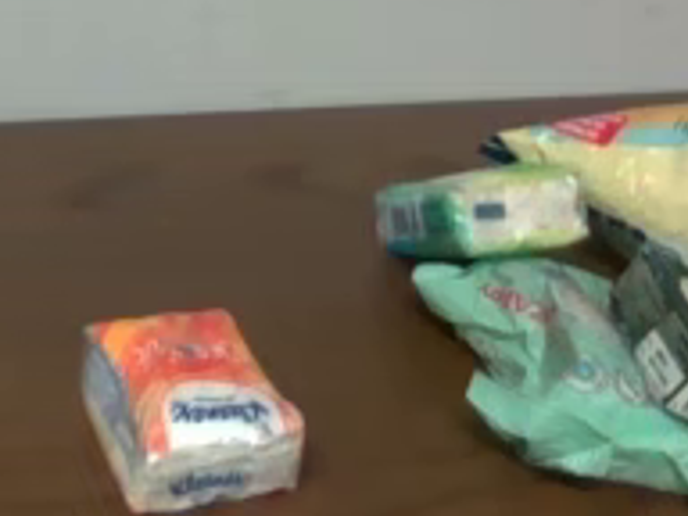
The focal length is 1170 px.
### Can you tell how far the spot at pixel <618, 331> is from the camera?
41.6 centimetres.

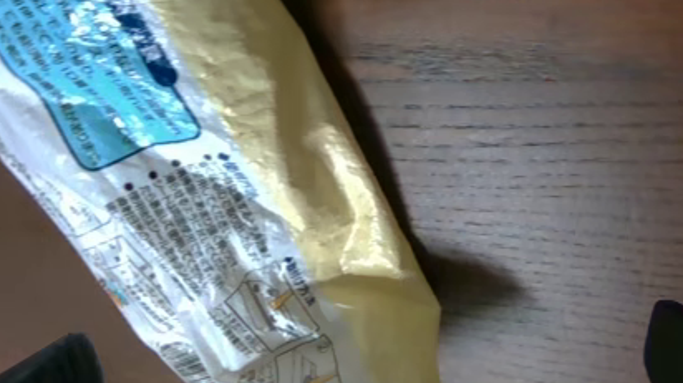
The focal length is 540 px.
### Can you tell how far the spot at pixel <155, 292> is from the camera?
16.1 centimetres.

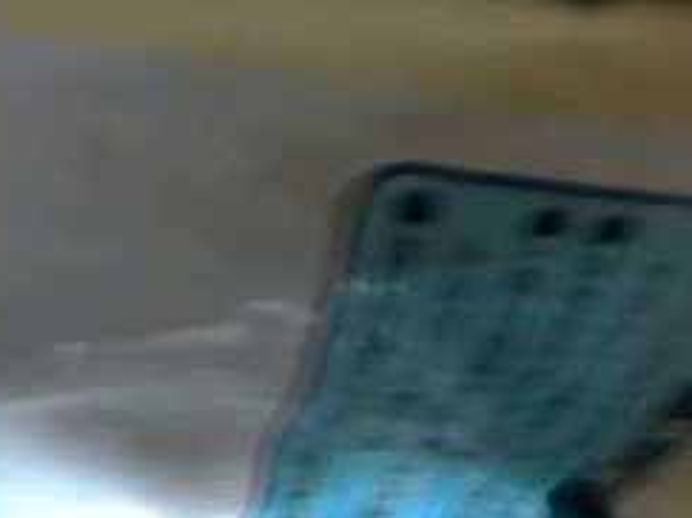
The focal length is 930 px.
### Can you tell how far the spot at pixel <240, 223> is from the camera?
9.0 centimetres.

